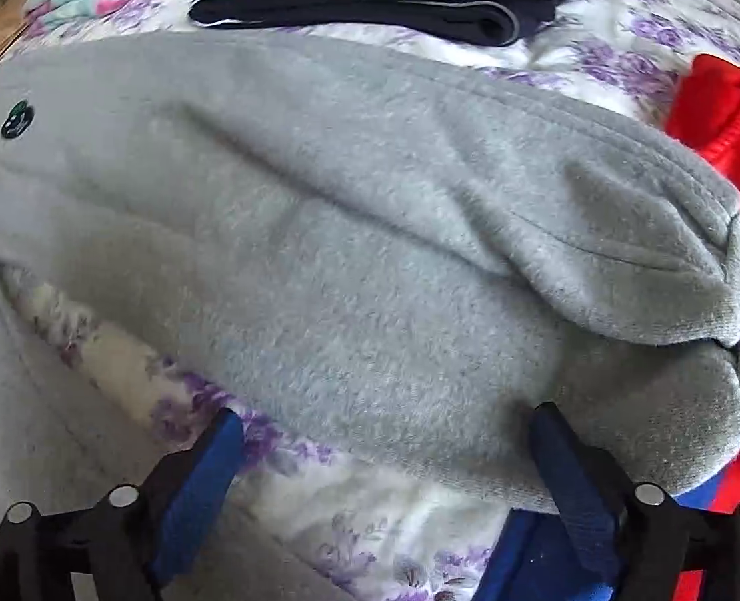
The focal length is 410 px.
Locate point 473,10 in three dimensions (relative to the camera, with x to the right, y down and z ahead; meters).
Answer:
(0.055, -0.159, 0.179)

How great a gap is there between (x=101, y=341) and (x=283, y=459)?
0.086 metres

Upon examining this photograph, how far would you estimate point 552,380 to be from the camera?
10.6 cm

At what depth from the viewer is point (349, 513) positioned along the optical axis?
0.326ft

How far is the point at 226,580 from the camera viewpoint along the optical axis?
0.084 metres

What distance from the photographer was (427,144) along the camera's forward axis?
0.145 m

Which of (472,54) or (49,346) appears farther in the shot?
(472,54)

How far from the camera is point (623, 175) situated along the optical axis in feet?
0.383

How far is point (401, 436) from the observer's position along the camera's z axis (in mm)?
106

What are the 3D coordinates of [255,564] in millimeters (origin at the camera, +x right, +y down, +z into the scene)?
(-31, 69, 89)

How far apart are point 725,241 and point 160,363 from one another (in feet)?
0.612

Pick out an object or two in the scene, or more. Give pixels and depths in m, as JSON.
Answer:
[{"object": "grey pants", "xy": [317, 222], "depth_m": 0.139}]

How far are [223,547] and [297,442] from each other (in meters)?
0.037

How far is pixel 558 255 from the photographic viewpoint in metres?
0.113

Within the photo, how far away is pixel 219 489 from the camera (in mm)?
88

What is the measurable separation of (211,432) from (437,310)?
7.1cm

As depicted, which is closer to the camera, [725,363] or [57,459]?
[725,363]

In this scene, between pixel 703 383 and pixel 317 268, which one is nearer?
pixel 703 383
